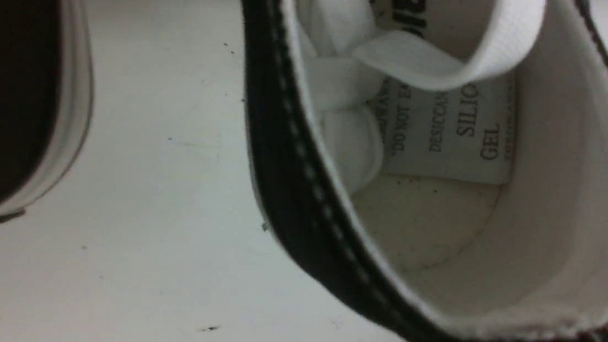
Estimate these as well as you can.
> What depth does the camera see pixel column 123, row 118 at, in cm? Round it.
20 centimeters
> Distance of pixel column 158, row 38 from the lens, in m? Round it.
0.20 meters
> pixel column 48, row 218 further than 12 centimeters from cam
yes
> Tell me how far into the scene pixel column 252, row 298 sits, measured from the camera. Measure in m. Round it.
0.21 meters
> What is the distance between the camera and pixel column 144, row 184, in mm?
204 millimeters
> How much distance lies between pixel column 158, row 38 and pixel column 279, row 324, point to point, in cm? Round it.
13 centimeters
